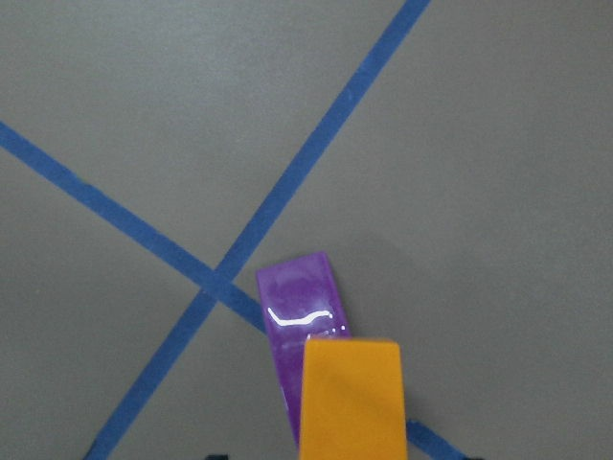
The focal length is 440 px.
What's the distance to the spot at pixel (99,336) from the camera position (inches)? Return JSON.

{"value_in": 8}

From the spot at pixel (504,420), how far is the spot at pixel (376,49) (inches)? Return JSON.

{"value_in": 7}

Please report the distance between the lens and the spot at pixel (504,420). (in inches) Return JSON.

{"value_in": 8}

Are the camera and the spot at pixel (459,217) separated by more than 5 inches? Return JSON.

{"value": true}

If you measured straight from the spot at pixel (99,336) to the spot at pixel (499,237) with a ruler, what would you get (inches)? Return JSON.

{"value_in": 7}

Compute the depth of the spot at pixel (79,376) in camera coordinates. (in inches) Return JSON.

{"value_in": 8}

